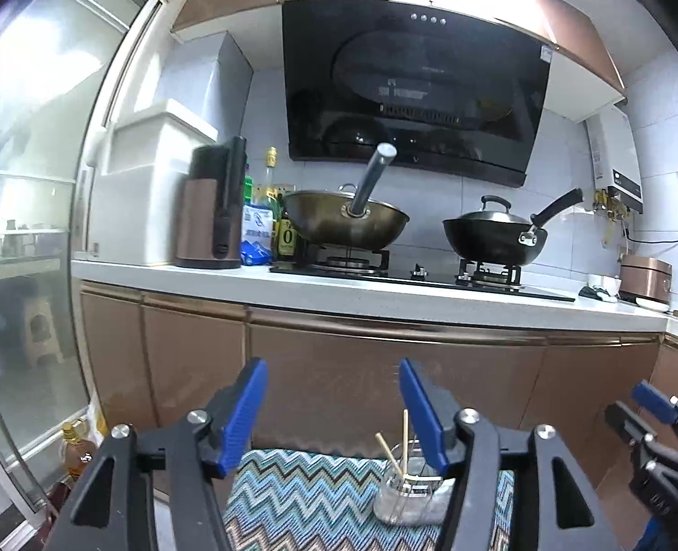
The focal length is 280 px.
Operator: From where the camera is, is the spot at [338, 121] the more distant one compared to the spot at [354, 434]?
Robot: Yes
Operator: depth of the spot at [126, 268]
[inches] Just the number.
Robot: 18.4
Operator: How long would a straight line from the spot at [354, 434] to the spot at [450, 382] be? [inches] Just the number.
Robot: 8.0
